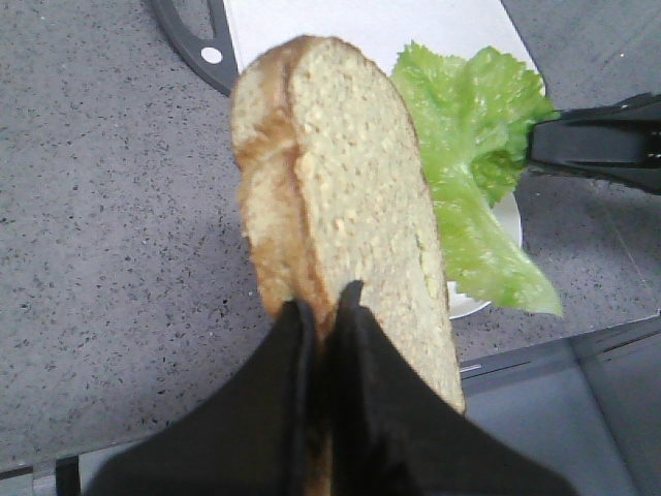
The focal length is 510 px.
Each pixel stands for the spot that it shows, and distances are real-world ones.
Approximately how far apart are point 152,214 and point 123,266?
3.7 cm

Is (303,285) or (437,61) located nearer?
(303,285)

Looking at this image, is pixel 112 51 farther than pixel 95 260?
Yes

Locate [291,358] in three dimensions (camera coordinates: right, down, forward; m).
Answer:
(-0.007, 0.024, 0.092)

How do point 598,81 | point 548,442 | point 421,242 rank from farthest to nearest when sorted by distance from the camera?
point 548,442 → point 598,81 → point 421,242

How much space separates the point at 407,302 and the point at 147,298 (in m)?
0.19

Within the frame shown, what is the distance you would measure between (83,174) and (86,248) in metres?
0.05

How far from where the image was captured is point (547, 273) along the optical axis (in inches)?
15.45

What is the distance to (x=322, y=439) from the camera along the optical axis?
0.359 feet

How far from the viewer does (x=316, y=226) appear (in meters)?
0.12

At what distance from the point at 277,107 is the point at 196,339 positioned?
20.0 cm

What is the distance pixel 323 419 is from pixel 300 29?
377 mm

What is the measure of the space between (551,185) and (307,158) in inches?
14.83

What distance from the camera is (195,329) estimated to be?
0.29 m

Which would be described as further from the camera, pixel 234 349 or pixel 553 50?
pixel 553 50

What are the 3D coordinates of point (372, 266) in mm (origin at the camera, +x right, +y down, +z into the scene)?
(11, 11, 137)

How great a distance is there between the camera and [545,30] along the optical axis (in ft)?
1.82

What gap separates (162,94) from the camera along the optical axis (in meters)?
0.36

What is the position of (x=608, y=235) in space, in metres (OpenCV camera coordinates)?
(0.236, 0.009, 0.434)

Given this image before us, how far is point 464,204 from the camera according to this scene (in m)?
0.27

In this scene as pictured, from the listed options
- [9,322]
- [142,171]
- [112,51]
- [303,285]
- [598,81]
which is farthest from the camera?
[598,81]

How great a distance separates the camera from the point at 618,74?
55.9 centimetres

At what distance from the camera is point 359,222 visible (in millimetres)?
135
